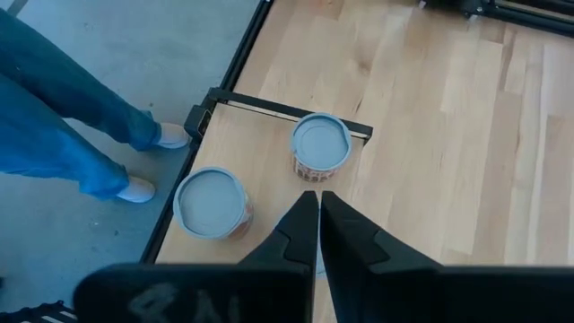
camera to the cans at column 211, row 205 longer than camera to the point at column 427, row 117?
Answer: no
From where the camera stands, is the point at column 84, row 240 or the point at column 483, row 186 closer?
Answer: point at column 483, row 186
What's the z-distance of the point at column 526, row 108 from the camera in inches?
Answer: 21.2
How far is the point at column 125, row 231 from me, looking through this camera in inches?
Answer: 49.3
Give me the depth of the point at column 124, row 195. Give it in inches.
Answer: 47.8
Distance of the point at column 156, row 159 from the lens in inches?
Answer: 52.9
